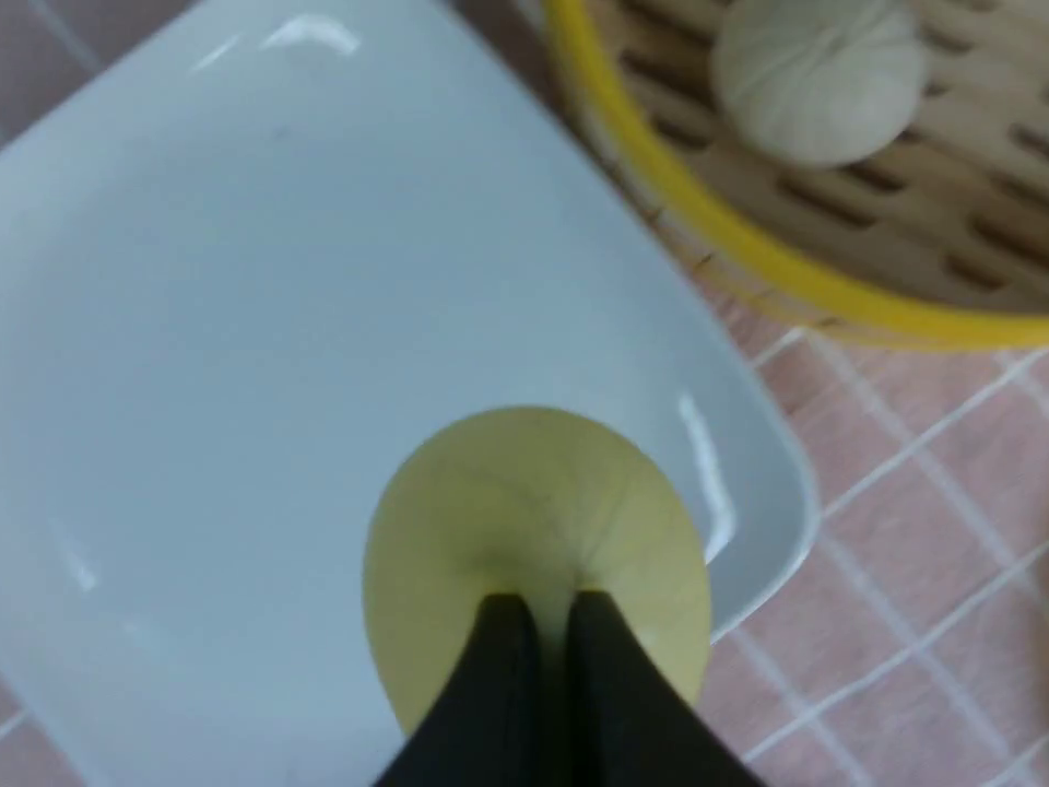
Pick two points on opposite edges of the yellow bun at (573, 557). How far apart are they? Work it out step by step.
Physical span ~ 4.3 cm
Edges: (364, 581), (700, 544)
Span in pixels = sqrt((700 - 364)**2 + (581 - 544)**2) = 338 px
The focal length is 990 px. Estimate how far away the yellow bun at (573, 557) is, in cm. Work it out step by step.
Depth = focal length * physical span / span in pixels = 990 * 4.3 / 338 = 12.6 cm
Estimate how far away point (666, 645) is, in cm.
11.9
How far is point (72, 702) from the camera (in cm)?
31.2
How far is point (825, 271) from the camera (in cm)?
25.2
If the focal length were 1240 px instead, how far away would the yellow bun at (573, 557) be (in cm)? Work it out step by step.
Depth = focal length * physical span / span in pixels = 1240 * 4.3 / 338 = 15.8 cm
